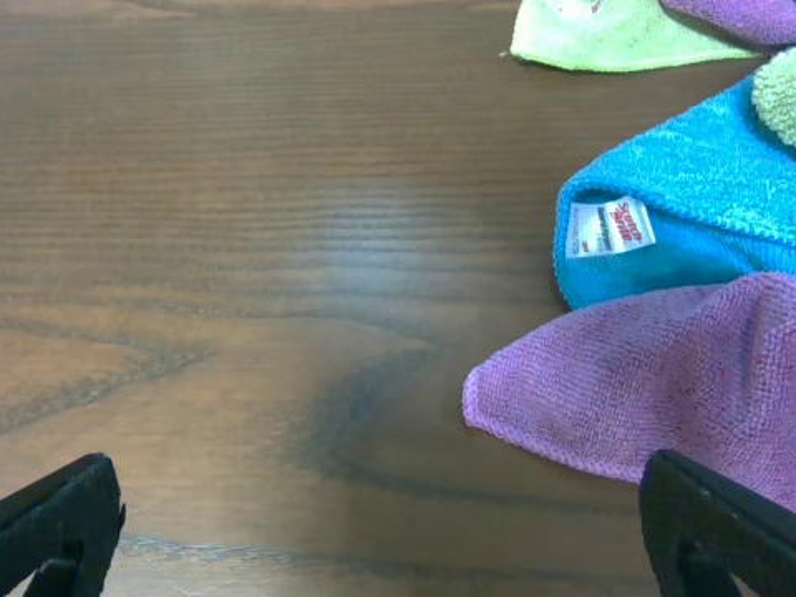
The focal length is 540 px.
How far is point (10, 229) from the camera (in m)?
0.213
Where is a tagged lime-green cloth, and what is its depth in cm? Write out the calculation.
Pixel: (614, 35)
Opposite edges: (514, 35), (712, 35)
Size in the image = 712 − 514 = 198 px
Real size ≈ 9.3 cm
Distance from the camera = focal length × real size / size in the image = 540 × 9.3 / 198 = 25.4 cm
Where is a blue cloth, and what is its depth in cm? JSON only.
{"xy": [747, 201], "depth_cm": 18.0}
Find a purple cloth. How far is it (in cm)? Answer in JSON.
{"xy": [738, 372], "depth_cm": 14.4}
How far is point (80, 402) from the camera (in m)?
0.183
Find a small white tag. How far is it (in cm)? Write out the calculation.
Pixel: (611, 229)
Opposite edges: (569, 233), (649, 220)
Size in the image = √((649 − 569)² + (233 − 220)²) = 81 px
Real size ≈ 2.8 cm
Distance from the camera = focal length × real size / size in the image = 540 × 2.8 / 81 = 18.7 cm
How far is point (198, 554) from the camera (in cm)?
16.2
